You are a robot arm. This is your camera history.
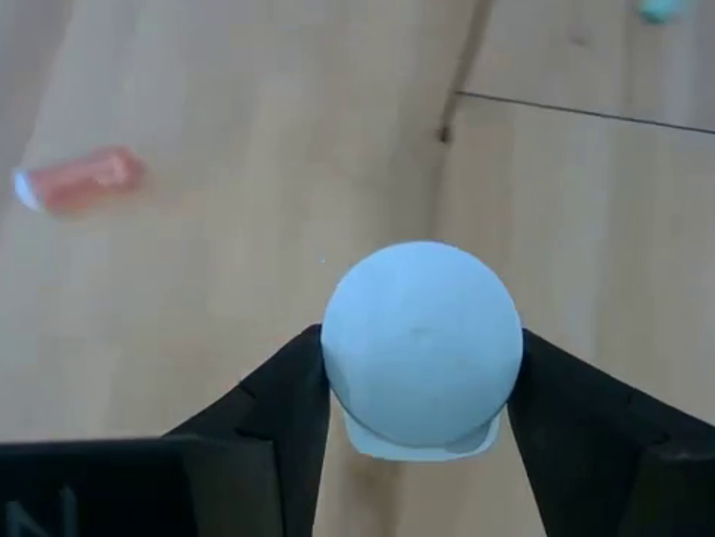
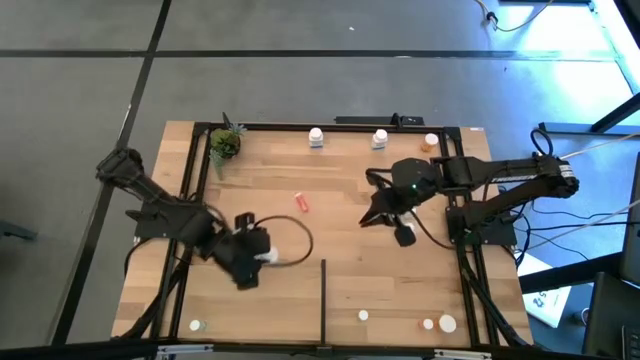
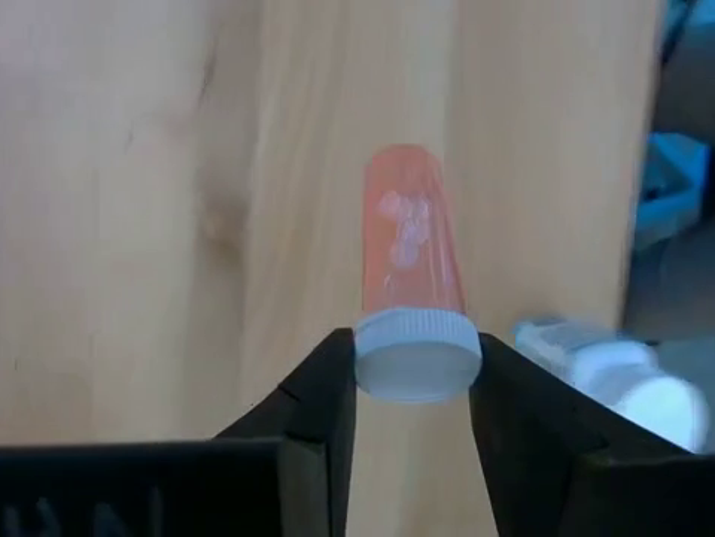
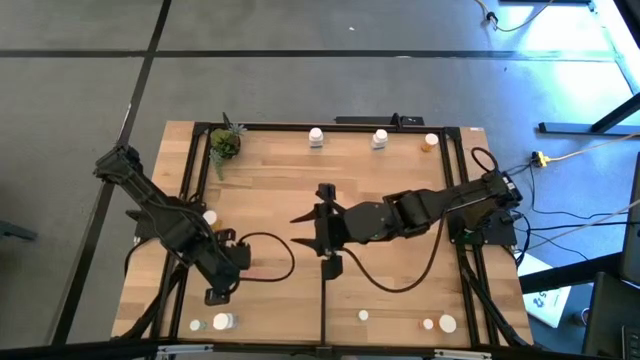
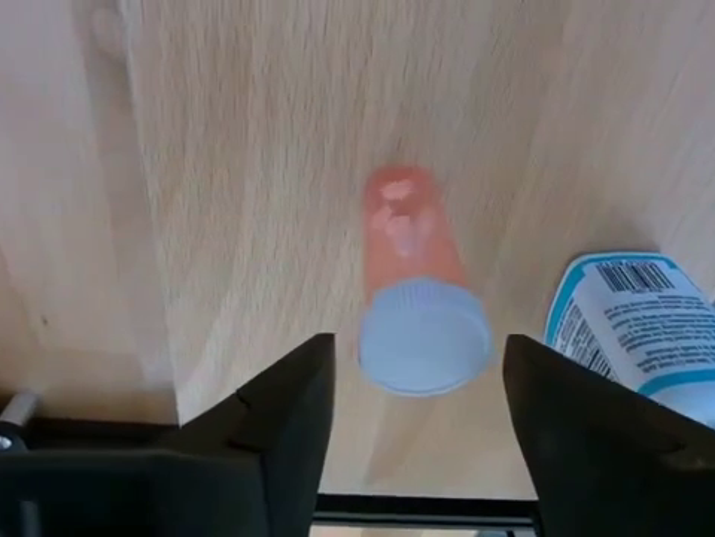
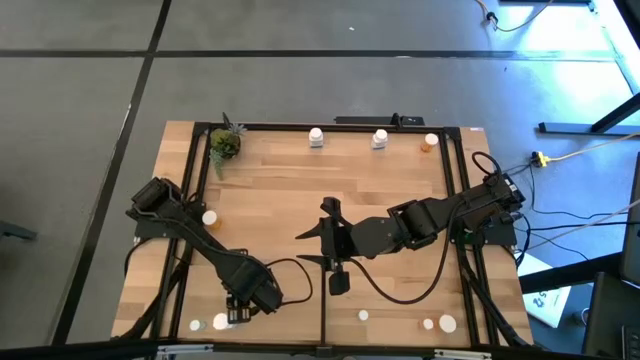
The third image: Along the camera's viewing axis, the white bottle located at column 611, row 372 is 19 cm out.
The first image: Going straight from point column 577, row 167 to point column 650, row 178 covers 4 cm.
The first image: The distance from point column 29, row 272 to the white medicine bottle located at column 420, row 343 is 30 cm.
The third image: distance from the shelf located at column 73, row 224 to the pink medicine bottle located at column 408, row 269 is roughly 22 cm
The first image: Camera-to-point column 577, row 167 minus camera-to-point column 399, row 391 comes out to 17 cm.
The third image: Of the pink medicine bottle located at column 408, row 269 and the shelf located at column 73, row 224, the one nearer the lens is the pink medicine bottle.
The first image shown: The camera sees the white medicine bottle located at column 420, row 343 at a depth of 9 cm.
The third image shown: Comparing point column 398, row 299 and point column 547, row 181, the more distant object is point column 547, row 181.
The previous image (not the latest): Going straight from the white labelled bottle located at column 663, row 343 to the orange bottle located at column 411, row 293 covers 7 cm.
